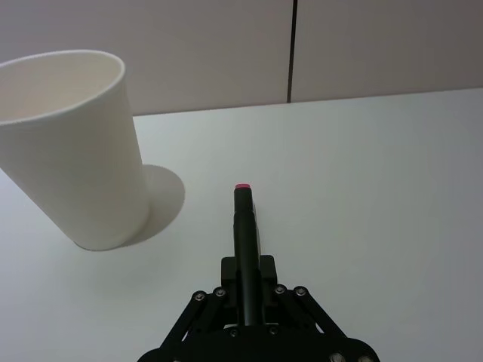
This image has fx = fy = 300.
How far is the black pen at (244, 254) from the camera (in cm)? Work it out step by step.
Real span ~ 1.4 cm
Opposite edges: (235, 255), (260, 253)
Span in pixels = sqrt((260 - 235)**2 + (255 - 253)**2) = 25 px
Depth = focal length * real span / span in pixels = 300 * 1.4 / 25 = 16.8 cm
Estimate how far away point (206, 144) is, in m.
0.312
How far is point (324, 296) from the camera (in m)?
0.183
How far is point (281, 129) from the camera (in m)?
0.327
